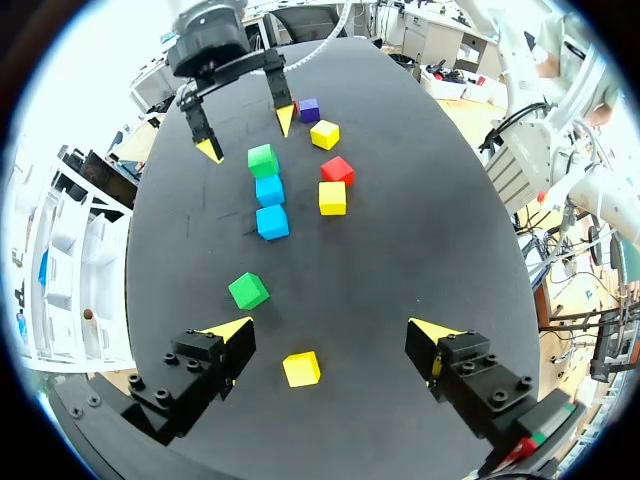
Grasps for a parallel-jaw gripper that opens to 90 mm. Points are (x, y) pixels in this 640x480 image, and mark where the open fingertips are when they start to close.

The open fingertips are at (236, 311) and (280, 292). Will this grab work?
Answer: Yes

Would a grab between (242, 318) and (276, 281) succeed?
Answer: Yes

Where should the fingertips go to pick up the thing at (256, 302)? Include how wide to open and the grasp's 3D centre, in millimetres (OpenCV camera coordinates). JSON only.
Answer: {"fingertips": [[238, 270], [271, 314]], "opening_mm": 69, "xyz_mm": [-89, 55, 233]}

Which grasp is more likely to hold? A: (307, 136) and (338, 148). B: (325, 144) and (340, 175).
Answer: A

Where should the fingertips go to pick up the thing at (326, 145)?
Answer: [[305, 146], [347, 137]]

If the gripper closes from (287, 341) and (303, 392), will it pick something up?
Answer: Yes

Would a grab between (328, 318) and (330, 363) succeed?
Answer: No

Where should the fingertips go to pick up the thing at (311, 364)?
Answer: [[282, 369], [327, 361]]

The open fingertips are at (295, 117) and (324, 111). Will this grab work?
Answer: Yes

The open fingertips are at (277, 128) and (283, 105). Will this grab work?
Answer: No

